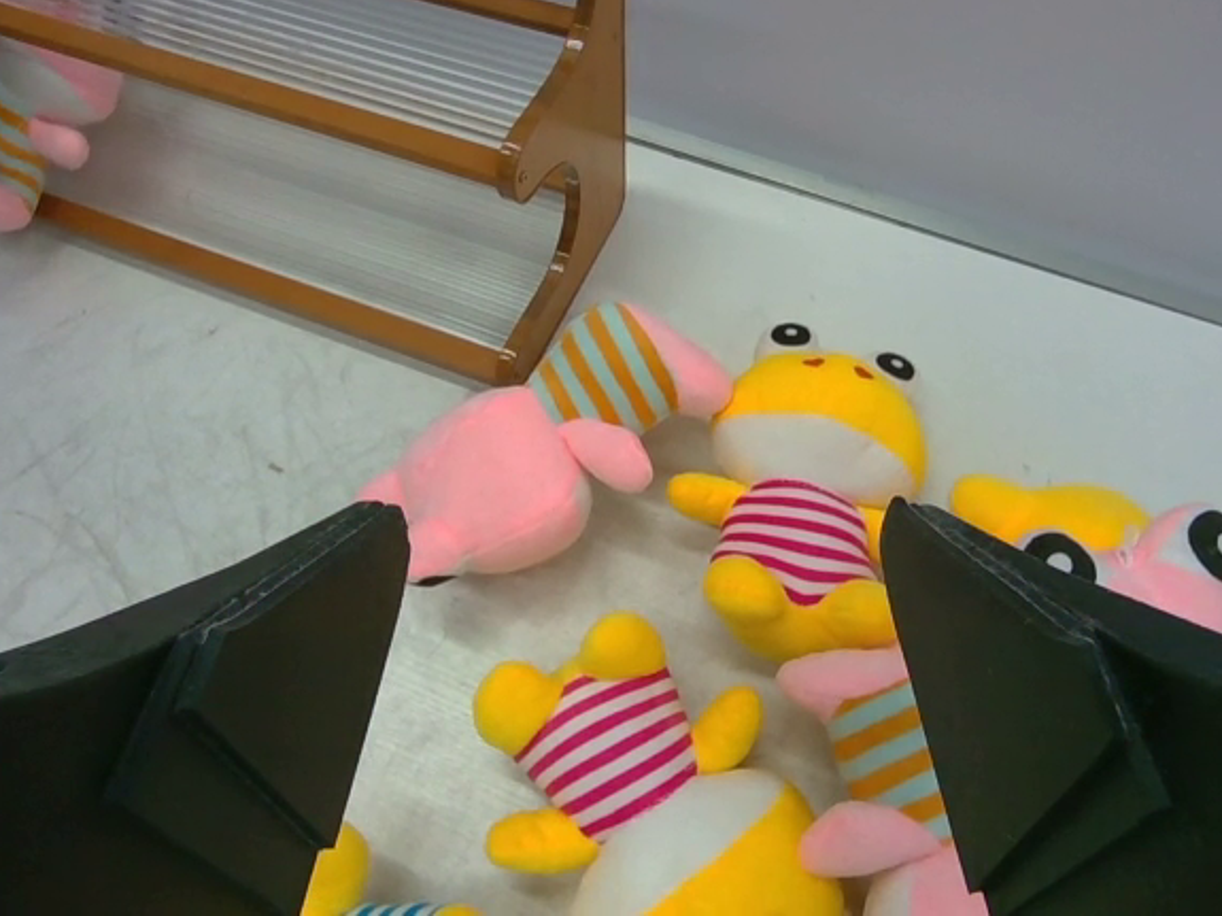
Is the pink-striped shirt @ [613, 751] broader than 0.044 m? yes
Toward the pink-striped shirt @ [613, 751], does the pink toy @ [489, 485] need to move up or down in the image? down
